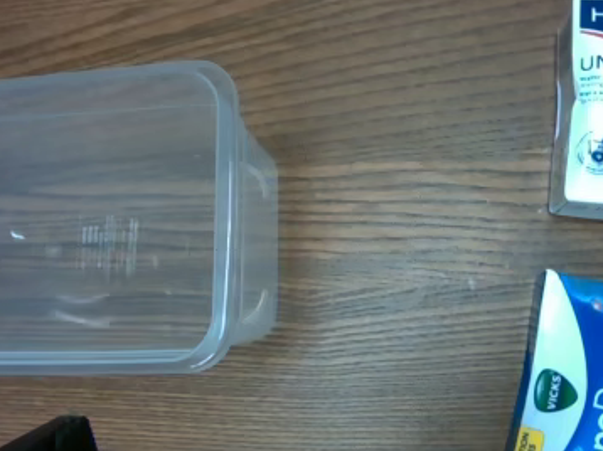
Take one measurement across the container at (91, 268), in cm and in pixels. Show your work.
True size ≈ 13.5 cm
Edges: (42, 76), (46, 374)
Size in the image = √((46 − 42)² + (374 − 76)²) = 298 px
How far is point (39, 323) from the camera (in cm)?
34.2
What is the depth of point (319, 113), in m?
0.328
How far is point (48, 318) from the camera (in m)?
0.341
